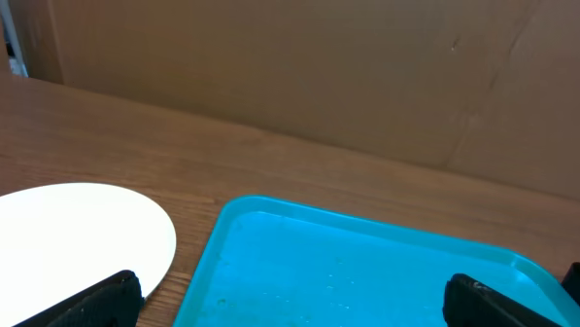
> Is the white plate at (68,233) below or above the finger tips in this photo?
above
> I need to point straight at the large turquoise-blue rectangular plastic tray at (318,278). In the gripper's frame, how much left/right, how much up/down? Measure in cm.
2.6 cm to the right / 16.1 cm down
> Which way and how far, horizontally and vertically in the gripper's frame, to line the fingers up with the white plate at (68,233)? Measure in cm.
21.3 cm to the left / 10.7 cm down
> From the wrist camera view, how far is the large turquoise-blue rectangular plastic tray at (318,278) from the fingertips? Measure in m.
0.235 m
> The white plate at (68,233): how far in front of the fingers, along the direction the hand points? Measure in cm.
17.1 cm
